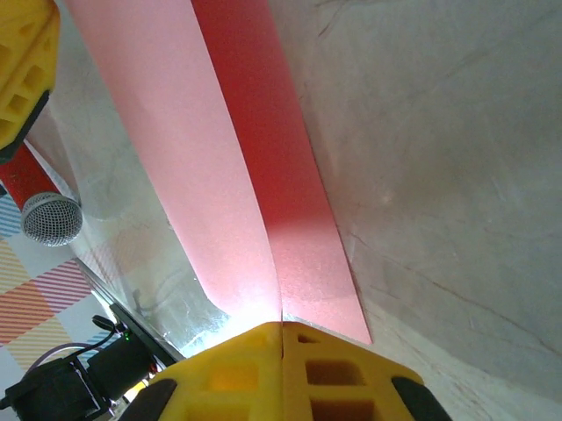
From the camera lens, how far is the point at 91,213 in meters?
0.32

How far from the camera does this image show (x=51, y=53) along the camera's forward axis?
0.13 m

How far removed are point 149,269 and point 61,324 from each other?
0.56 m

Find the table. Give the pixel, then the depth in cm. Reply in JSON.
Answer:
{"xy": [439, 174], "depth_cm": 6.3}

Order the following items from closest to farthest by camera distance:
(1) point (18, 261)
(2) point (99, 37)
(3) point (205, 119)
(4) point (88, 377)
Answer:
1. (3) point (205, 119)
2. (2) point (99, 37)
3. (4) point (88, 377)
4. (1) point (18, 261)

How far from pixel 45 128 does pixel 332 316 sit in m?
0.30

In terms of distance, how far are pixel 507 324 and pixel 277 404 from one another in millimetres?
48

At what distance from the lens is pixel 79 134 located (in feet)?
0.74

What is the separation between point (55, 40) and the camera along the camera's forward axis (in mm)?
129

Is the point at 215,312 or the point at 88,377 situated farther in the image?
the point at 88,377

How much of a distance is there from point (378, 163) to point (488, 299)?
0.113ft

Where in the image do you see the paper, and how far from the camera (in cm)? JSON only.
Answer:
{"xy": [203, 174], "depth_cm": 12.6}

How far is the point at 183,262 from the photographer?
0.19m

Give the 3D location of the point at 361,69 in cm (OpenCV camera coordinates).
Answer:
(1.6, -2.7, 6.5)

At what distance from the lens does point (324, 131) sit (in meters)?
0.08

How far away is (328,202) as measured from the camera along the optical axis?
8.7 cm

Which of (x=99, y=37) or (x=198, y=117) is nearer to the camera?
(x=198, y=117)

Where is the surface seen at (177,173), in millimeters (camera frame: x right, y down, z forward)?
(-41, -16, 142)

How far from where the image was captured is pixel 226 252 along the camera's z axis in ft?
0.47
